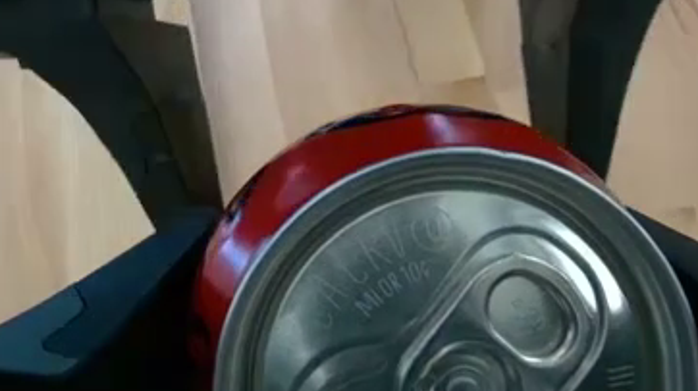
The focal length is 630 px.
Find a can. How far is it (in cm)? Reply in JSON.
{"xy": [444, 311], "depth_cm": 6.8}
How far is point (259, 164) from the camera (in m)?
0.40
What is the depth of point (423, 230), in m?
0.07
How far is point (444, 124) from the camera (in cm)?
8.0
